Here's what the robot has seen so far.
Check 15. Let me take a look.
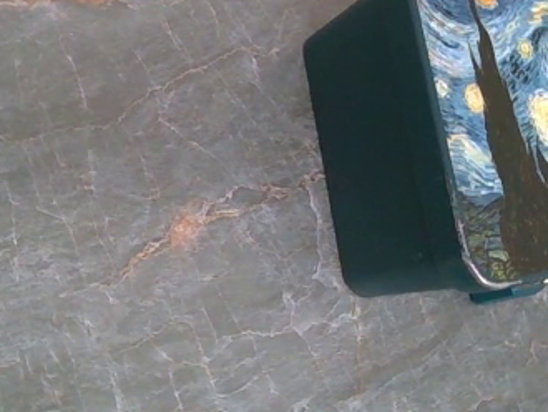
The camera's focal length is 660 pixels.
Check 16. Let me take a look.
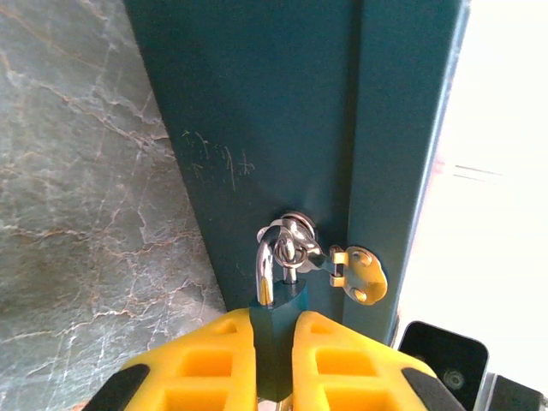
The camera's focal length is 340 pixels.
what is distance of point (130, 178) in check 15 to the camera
roughly 24.6 centimetres
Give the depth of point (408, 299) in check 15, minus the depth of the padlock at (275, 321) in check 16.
22.2 centimetres
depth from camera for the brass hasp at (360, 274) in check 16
roughly 8.7 centimetres
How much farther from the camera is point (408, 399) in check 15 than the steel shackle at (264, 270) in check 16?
20.8 centimetres
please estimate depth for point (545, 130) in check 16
roughly 57.8 centimetres
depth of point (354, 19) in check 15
roughly 26.4 centimetres
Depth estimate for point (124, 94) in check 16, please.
roughly 8.6 centimetres
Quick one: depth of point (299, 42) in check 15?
roughly 30.1 centimetres
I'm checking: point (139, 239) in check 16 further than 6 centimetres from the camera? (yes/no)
yes
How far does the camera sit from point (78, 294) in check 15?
roughly 22.9 centimetres
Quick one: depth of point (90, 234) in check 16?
roughly 8.9 centimetres
